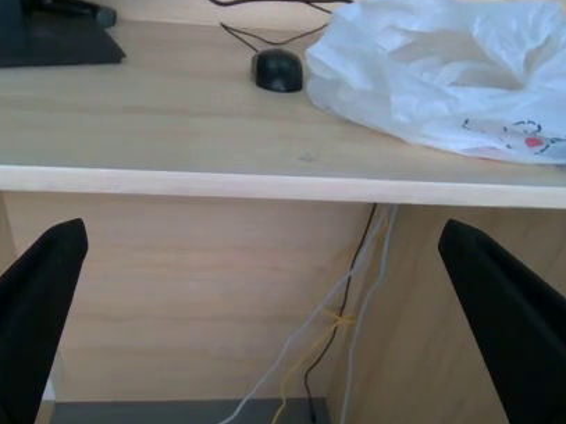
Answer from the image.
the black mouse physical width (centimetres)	5.2
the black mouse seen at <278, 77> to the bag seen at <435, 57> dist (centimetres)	16.9
